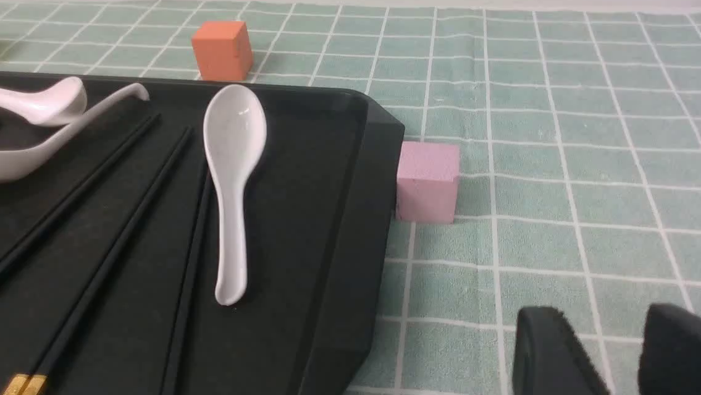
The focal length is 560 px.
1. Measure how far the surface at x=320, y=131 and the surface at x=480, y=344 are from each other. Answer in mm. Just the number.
217
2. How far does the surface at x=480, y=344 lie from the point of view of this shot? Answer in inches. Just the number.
11.0
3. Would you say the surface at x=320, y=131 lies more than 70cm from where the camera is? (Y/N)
N.
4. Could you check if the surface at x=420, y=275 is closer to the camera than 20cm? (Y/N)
N.
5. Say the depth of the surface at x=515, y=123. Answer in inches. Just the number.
17.1
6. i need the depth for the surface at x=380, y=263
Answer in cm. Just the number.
28.8
